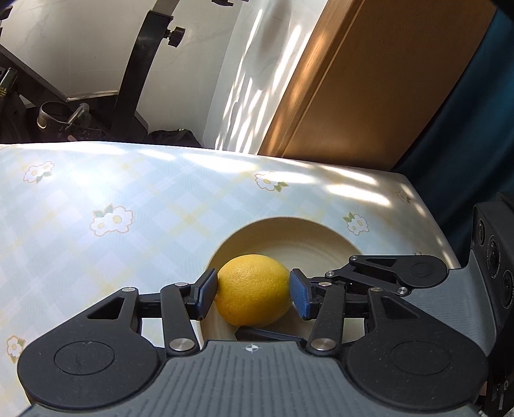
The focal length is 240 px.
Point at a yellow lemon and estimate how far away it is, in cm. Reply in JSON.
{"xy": [253, 288], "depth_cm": 14.6}
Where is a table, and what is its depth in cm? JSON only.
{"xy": [96, 224], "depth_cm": 19.9}
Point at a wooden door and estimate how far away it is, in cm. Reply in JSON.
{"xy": [369, 80], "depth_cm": 29.3}
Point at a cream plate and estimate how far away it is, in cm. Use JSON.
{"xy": [298, 241], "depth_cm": 24.8}
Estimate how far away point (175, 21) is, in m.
0.573
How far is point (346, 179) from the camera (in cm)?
38.4
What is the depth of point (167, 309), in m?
0.080
